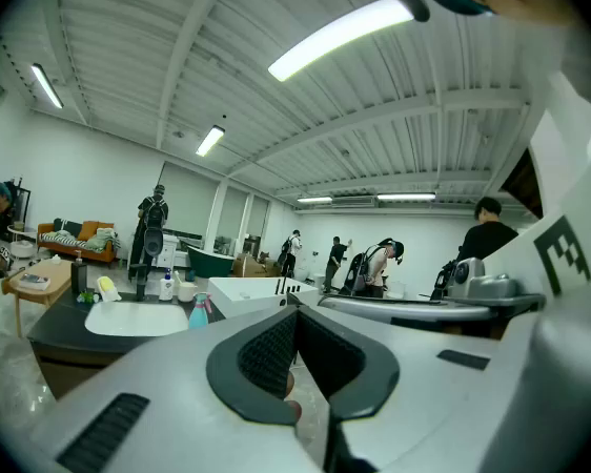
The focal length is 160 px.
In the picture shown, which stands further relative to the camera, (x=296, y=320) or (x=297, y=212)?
(x=297, y=212)

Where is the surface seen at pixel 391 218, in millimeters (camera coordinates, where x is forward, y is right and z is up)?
(3932, 2618, 487)

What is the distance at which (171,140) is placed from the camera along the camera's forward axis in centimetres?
259.5

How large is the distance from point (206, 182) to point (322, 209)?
349.3cm

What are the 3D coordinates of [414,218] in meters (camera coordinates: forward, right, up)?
(3.558, 3.100, 0.458)

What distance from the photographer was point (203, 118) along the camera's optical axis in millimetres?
1958

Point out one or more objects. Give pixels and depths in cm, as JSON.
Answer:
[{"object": "bottle", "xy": [199, 312], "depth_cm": 48.7}]

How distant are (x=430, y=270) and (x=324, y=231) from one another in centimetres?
320.1

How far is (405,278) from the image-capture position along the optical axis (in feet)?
11.524

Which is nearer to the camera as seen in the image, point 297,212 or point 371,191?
point 371,191

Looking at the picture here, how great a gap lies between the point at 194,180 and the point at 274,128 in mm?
2806

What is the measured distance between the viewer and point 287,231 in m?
5.229

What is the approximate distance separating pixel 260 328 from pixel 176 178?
464.5cm

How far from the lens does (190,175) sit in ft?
11.652

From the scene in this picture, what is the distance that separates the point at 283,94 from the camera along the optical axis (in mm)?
1480

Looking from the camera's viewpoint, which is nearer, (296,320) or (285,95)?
(296,320)

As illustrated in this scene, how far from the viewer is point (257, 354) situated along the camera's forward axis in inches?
2.64

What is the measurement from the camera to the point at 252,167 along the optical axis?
11.862 ft
